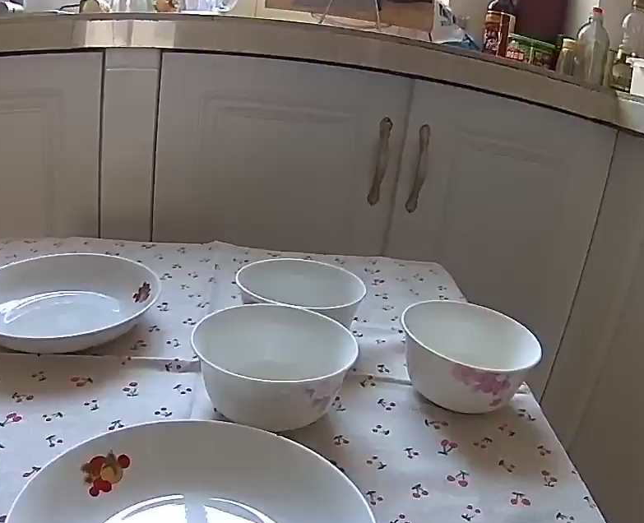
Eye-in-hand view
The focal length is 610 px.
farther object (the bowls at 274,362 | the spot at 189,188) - the spot at 189,188
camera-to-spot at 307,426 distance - 15 inches
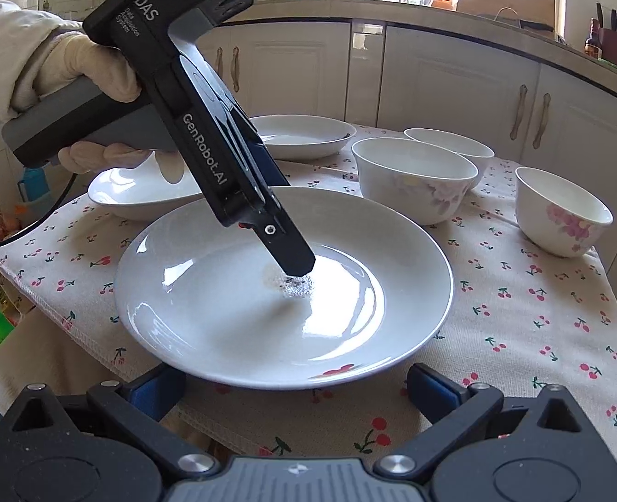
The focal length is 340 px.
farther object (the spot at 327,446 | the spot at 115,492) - the spot at 327,446
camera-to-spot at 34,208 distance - 46 inches
